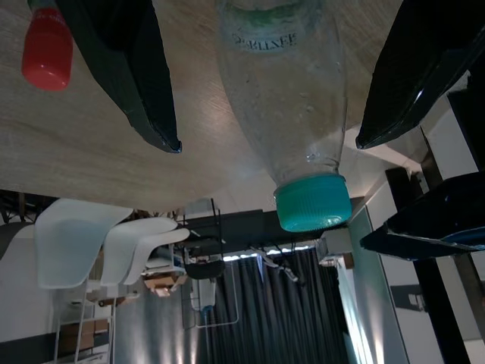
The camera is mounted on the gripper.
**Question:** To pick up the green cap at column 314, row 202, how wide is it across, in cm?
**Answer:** I'd put it at 1.6cm.

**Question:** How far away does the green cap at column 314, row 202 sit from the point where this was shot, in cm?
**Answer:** I'd estimate 9.4cm.

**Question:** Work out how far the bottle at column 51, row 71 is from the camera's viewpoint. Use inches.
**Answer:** That's 7.5in.

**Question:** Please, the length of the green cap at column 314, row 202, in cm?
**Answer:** I'd put the green cap at column 314, row 202 at 2.4cm.

